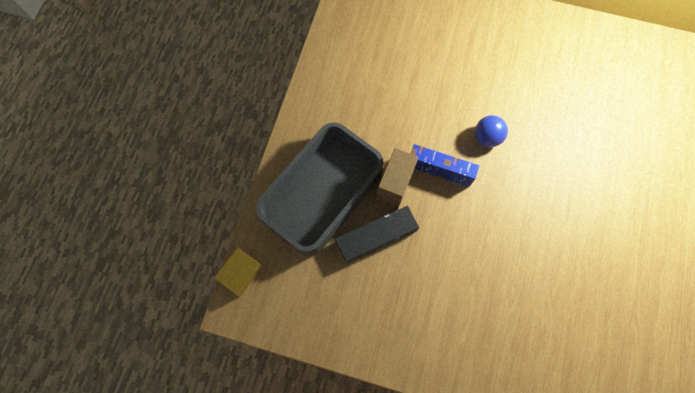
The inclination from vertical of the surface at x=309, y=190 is 90°.
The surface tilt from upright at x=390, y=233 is 90°.
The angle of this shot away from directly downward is 17°.
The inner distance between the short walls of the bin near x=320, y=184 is 20 cm.
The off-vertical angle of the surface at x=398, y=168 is 90°.
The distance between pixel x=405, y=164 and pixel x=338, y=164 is 14 cm.
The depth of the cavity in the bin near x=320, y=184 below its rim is 4 cm.
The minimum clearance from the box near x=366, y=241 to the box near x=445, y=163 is 8 cm.
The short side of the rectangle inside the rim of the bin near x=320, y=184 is 11 cm.
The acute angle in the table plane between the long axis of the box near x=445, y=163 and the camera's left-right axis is 20°.
